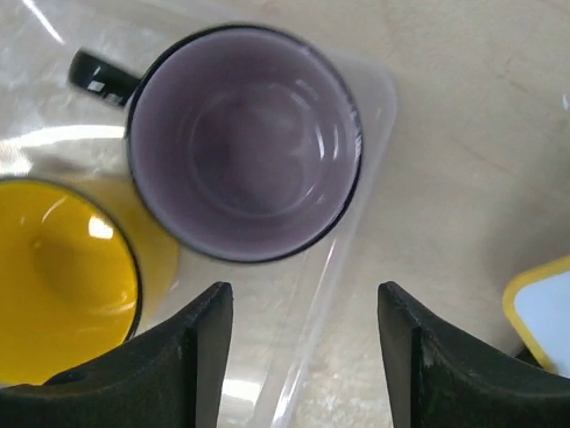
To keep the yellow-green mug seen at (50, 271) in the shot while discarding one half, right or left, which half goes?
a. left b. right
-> b.
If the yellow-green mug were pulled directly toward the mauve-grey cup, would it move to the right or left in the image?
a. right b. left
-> a.
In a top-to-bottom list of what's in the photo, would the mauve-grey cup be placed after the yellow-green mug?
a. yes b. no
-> b.
